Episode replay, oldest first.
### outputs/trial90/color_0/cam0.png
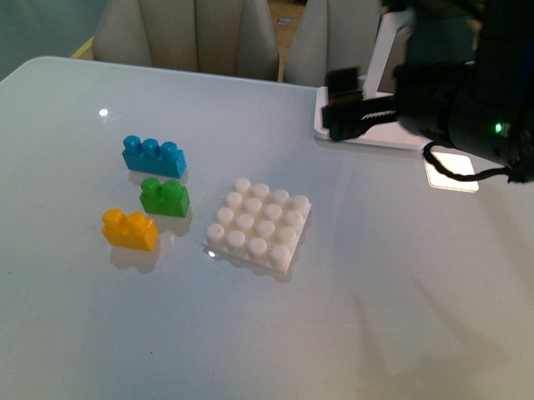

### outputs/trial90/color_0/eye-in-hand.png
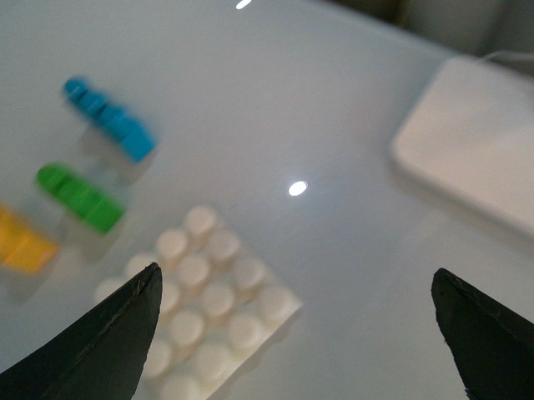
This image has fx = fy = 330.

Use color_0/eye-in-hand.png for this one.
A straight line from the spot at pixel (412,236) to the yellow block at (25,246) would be 0.36m long.
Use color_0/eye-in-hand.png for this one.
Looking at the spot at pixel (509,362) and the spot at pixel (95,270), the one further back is the spot at pixel (95,270).
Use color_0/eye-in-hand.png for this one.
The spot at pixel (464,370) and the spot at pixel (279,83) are 0.40m apart.
